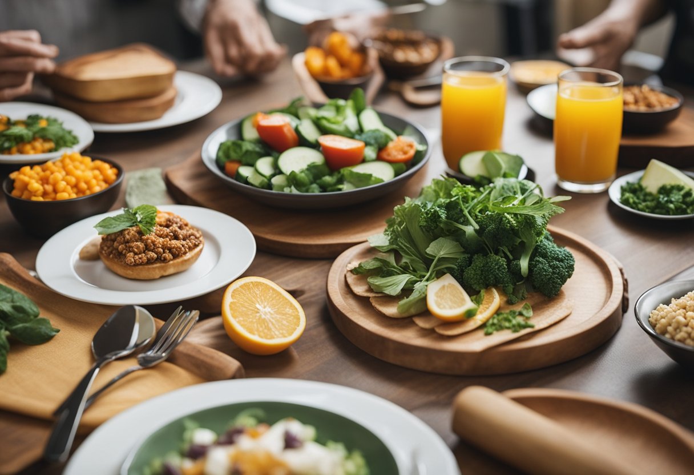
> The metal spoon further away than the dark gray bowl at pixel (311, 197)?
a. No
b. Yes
a. No
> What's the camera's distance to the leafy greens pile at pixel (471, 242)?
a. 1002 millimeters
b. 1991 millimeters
a. 1002 millimeters
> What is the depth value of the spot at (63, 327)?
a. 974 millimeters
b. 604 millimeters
a. 974 millimeters
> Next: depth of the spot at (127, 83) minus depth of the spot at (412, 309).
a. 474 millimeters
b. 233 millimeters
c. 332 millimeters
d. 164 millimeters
a. 474 millimeters
